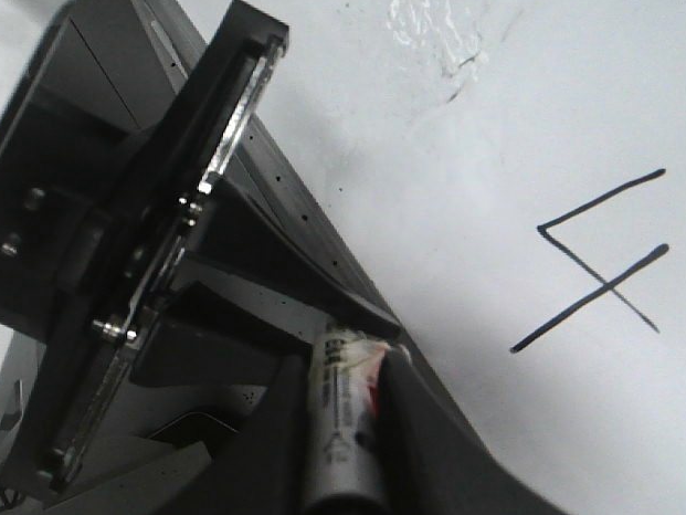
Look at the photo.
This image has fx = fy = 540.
Prompt: What's the 3D distance the point at [313, 144] to the point at [454, 182]?
Response: 8.9 centimeters

Prompt: What's the 3D distance the point at [572, 281] to the point at [600, 224]?
Response: 2.5 centimeters

Prompt: What's the 3D distance the point at [98, 239] to the point at [3, 471]?
Response: 7.7 centimeters

Prompt: How far into the scene is the point at [572, 281], counting from the camera?
Response: 21.8 centimeters

